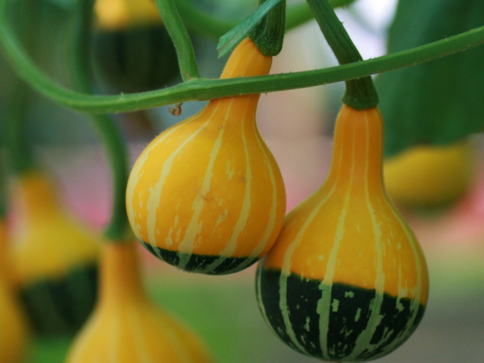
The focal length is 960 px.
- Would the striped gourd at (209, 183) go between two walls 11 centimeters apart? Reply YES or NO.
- YES
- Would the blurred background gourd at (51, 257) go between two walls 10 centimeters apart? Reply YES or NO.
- YES
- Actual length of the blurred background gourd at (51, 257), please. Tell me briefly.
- Measured along its longest side, the blurred background gourd at (51, 257) is about 12 centimeters.
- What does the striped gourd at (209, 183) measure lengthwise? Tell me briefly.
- Taking its longest dimension, the striped gourd at (209, 183) measures about 11 centimeters.
